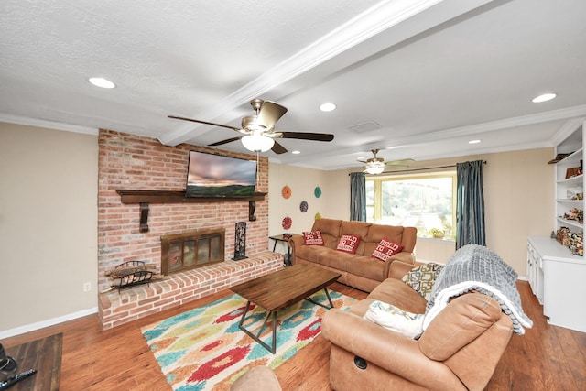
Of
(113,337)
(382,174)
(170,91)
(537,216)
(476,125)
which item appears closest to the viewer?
(170,91)

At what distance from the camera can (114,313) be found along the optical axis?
2459 millimetres

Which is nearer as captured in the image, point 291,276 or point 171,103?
point 171,103

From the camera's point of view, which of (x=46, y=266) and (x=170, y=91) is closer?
(x=170, y=91)

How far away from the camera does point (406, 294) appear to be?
2.30m

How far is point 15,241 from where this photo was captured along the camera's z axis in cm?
242

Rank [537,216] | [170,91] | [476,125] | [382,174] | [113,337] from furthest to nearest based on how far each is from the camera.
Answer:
1. [382,174]
2. [537,216]
3. [476,125]
4. [113,337]
5. [170,91]

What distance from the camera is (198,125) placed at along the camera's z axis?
100.0 inches

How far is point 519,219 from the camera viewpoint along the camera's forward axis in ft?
12.8

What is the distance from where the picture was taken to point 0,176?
2.34m

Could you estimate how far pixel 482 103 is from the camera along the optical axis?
84.2 inches

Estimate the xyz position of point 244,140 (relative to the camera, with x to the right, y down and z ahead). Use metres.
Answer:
(-0.41, -0.47, 1.91)

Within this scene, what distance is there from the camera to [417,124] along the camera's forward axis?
107 inches

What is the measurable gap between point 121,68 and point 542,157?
5.77 meters

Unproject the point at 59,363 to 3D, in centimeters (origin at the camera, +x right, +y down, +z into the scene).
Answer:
(-135, 97, 129)

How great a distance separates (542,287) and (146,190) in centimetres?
546

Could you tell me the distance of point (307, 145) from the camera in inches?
150

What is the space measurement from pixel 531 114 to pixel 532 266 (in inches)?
92.2

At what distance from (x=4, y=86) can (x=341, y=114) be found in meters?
2.97

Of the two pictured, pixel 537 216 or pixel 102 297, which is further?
pixel 537 216

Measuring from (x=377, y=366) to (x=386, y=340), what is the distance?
0.24 meters

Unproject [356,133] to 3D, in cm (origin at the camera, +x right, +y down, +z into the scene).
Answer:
(88, -87, 311)

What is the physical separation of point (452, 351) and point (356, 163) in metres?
4.94
